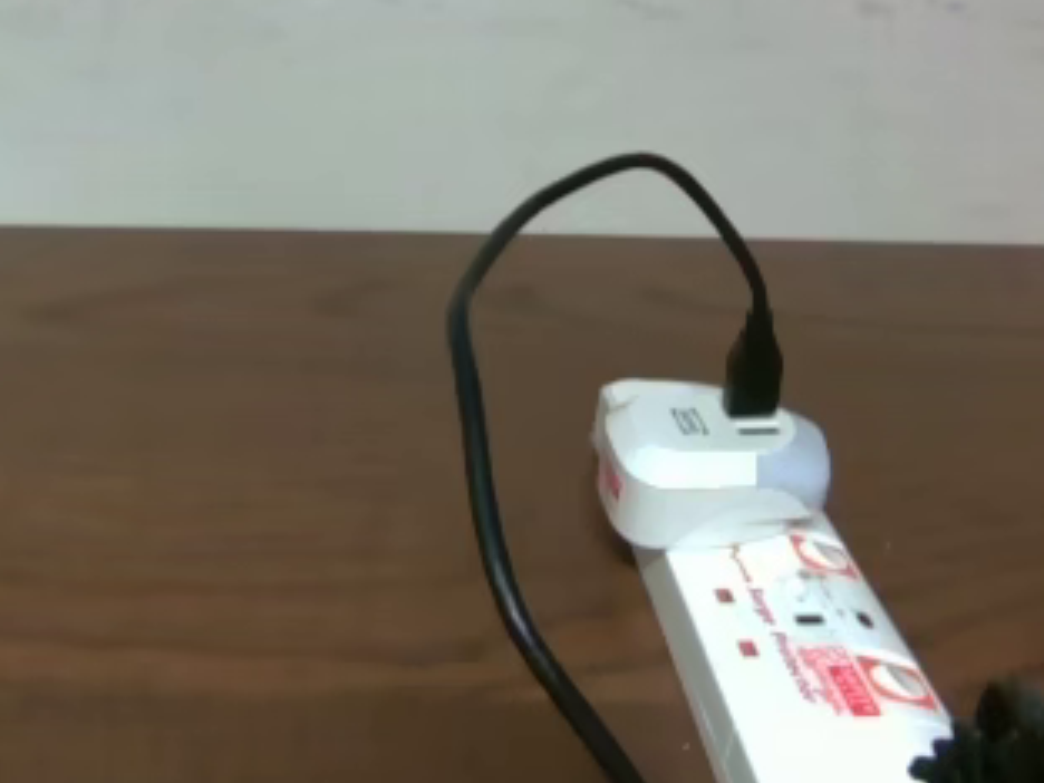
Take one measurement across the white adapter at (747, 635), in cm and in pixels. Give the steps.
Actual span ≈ 6.2 cm
Edges: (678, 663), (867, 587)
Apparent span = sqrt((867 - 678)^2 + (663 - 587)^2) = 204 px
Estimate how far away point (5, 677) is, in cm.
31.8
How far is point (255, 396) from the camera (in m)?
0.453
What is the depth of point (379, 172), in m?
0.602
